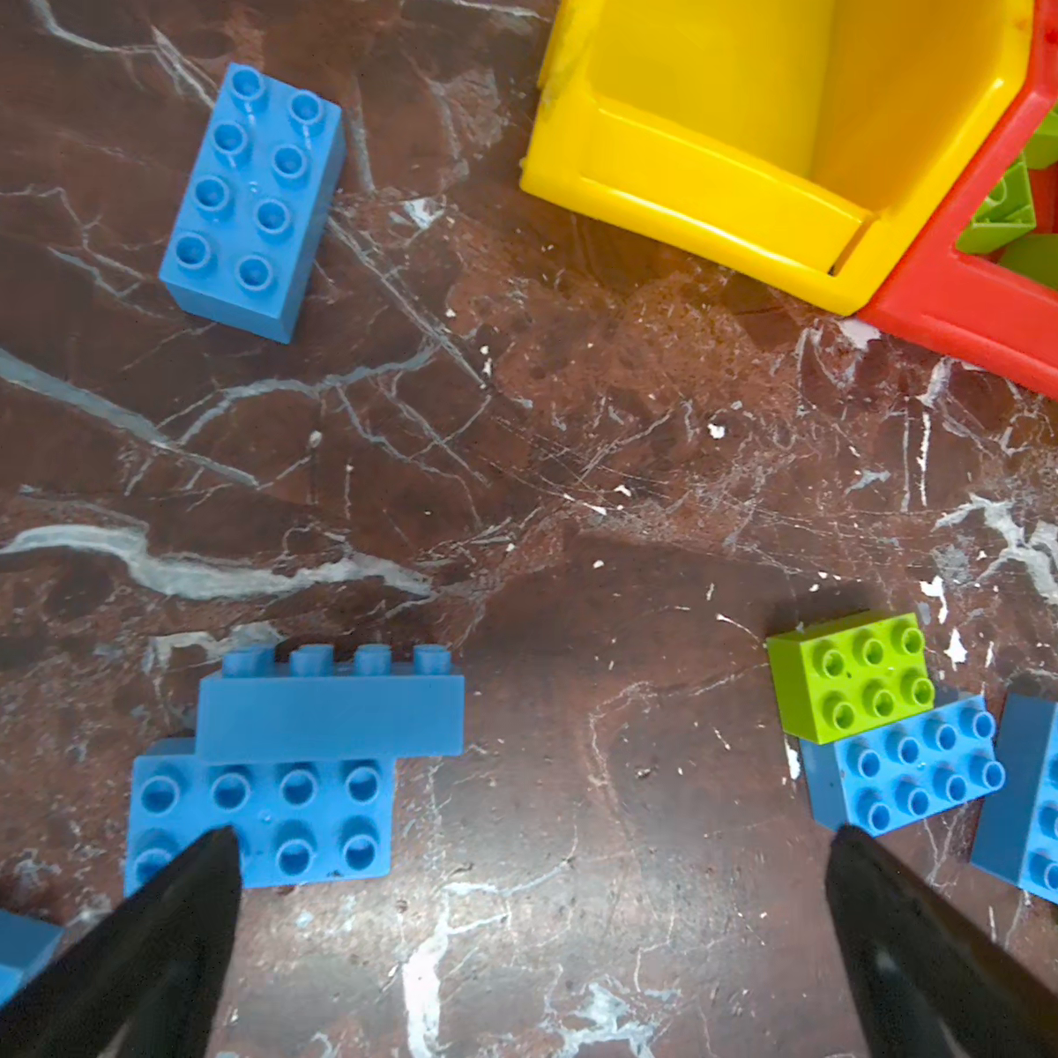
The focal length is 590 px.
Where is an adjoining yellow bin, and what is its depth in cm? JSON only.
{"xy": [772, 134], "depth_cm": 22.9}
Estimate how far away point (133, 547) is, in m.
0.169
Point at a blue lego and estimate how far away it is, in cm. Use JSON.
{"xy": [308, 813], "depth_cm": 15.6}
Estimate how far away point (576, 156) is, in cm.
17.1
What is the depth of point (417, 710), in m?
0.153
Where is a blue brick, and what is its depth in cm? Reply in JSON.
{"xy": [1042, 843], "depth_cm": 21.4}
